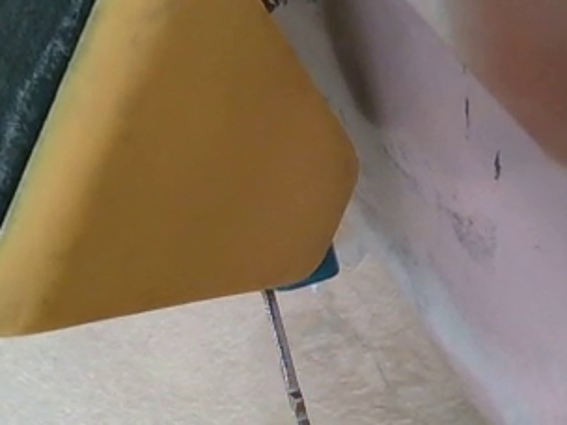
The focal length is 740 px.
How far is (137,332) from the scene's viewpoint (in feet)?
0.57

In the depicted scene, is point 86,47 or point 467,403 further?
point 467,403

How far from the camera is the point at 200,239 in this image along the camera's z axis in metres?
0.07

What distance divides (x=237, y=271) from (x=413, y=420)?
8.9cm

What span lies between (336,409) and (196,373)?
0.110ft

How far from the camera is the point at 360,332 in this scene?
158 millimetres

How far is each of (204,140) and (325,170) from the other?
0.02 m

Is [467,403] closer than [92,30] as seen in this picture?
No

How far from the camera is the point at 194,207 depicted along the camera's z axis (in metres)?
0.06

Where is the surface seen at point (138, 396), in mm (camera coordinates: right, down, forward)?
(-33, 42, 168)

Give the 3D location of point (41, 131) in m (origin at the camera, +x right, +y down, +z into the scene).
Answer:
(-0.017, -0.006, 0.053)

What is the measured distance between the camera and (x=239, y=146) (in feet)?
0.21

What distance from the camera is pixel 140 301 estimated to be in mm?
62

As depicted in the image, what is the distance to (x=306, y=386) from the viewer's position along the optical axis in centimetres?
15.6

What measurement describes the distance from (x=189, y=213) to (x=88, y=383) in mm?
124

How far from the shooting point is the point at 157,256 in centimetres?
6.1

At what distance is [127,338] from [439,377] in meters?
0.07

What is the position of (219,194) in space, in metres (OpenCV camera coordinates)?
(-0.006, -0.002, 0.065)

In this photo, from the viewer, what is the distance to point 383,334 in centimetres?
15.6

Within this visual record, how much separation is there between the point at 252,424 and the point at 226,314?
0.086 feet

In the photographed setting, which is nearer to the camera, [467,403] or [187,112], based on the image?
[187,112]
